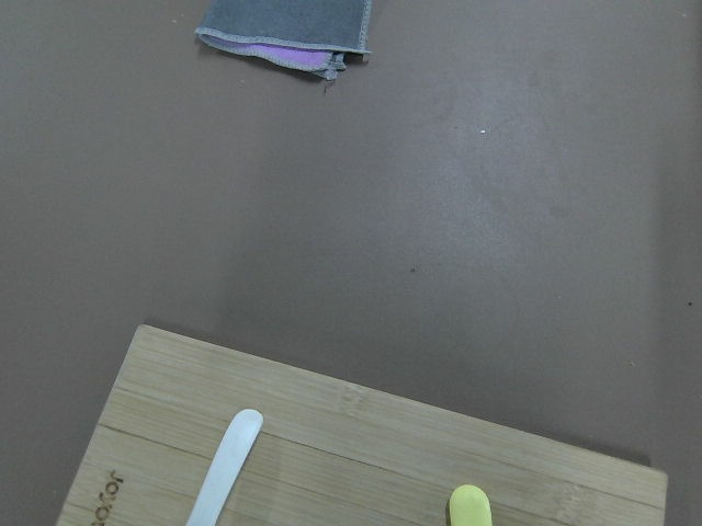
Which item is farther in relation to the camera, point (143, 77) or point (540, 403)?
point (143, 77)

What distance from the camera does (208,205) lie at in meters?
0.364

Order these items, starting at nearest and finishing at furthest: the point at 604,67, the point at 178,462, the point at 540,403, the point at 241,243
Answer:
the point at 178,462 < the point at 540,403 < the point at 241,243 < the point at 604,67

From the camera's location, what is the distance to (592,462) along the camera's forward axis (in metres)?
0.289

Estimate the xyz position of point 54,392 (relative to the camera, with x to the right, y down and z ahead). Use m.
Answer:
(-0.190, 0.084, 0.323)

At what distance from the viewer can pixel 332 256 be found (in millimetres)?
350

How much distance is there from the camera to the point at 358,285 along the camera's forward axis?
343 millimetres

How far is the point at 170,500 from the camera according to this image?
287 mm

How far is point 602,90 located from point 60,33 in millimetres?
436

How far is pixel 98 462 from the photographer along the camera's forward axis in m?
0.294

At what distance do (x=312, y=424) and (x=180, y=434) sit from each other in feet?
0.254

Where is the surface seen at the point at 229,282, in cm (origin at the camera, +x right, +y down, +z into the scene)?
(-8.4, 1.4, 34.6)

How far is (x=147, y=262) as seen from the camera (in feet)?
1.152

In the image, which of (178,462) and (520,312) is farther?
(520,312)

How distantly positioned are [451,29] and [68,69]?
309 millimetres

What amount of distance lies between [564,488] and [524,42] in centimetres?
32.7

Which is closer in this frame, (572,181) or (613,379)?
(613,379)

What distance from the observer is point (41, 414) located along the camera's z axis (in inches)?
12.56

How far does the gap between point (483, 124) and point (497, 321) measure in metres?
0.151

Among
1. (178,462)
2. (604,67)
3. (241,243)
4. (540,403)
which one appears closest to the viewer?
(178,462)

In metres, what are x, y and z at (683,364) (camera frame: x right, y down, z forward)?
(0.212, 0.066, 0.323)

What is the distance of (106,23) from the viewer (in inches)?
16.44

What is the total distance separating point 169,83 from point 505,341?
0.317 meters
